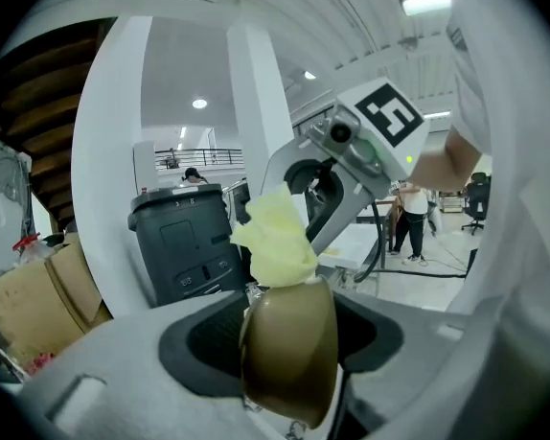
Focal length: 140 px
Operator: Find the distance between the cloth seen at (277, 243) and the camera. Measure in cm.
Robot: 8.4 centimeters
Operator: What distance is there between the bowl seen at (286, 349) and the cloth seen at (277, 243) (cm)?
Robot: 6.9 centimeters
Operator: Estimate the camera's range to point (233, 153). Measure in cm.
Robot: 590.5 centimeters
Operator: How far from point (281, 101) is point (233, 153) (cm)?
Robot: 598.5 centimeters
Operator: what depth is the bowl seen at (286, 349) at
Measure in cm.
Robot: 7.2 centimeters
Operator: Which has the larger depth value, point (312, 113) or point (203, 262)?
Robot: point (312, 113)
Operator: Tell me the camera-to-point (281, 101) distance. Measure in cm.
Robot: 66.9 centimeters
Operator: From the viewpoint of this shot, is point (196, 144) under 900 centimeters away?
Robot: yes
